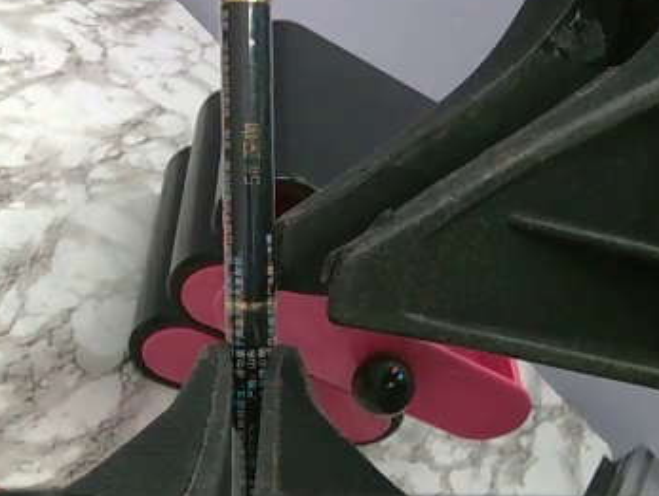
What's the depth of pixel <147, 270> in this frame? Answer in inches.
19.7
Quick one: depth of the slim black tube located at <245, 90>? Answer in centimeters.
13.9
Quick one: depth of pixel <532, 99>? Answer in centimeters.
16.9
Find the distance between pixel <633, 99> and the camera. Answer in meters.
0.133
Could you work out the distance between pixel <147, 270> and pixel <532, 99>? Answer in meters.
0.374
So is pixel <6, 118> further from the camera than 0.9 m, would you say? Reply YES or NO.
NO.
